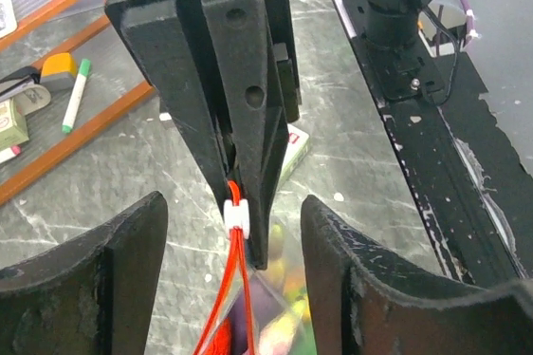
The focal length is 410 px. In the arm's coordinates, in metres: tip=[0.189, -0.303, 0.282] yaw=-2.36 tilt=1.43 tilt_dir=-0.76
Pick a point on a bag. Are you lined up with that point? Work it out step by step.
Bag: pixel (274, 336)
Going straight down, the gripper lands at: (253, 237)
Error right in the image ≈ -0.008 m (measured parallel to the ground, though from here the point appears right of the landing spot)
Error up in the image ≈ -0.028 m
Image right, in the arm's axes = (cos(yaw), sin(yaw)) = (cos(-2.36), sin(-2.36)) = (-0.710, -0.704)
Image up, in the arm's axes = (-sin(yaw), cos(yaw)) = (0.704, -0.710)
Move = error right · image right + error up · image up = -0.008 · (-0.710, -0.704) + (-0.028) · (0.704, -0.710) = (-0.014, 0.026) m
New position = tip + move = (0.189, -0.303) + (-0.014, 0.026) = (0.175, -0.277) m
Length of the move = √((-0.014)² + 0.026²) = 0.030 m
Lined up (within 0.02 m)? 0.030 ≥ 0.02, so no
